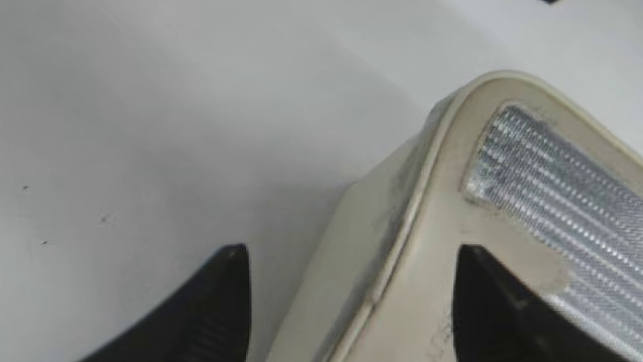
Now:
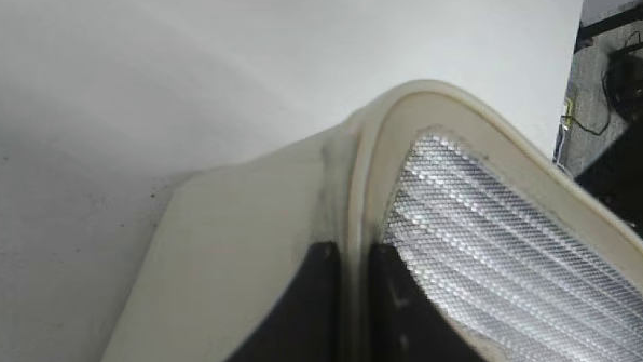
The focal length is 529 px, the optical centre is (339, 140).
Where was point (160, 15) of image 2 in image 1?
[365, 64]
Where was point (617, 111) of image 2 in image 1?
out of view
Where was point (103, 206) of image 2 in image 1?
[314, 184]
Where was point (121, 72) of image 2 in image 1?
[336, 99]
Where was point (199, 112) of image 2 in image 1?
[384, 131]
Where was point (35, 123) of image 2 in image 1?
[282, 125]
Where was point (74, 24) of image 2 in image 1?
[312, 66]
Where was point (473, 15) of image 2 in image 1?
[638, 77]
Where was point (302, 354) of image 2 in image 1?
on the gripper
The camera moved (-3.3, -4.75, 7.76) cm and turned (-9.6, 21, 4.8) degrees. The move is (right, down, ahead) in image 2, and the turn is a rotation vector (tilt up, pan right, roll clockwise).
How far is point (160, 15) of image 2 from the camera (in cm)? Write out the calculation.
In image 1: (365, 64)
Lens distortion: small
Corrected for the turn = (365, 64) rotated by (9.6, -21, -4.8) degrees = (151, -31)
Parallax in y = -31 − 15 = -46 px
Pixels from centre = -31 − 140 = -171 px
Depth = (focal length × move down − pixels from centre × move ahead) / parallax = (529 × (-4.75) − (-171) × 7.76) / (-46) = (-2512.75 − (-1326.96)) / (-46) = -1185.79 / (-46) = 25.8 cm
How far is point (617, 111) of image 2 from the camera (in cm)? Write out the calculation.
In image 1: out of view, so can't triangulate
Depth by eye ≈ 204.7 cm
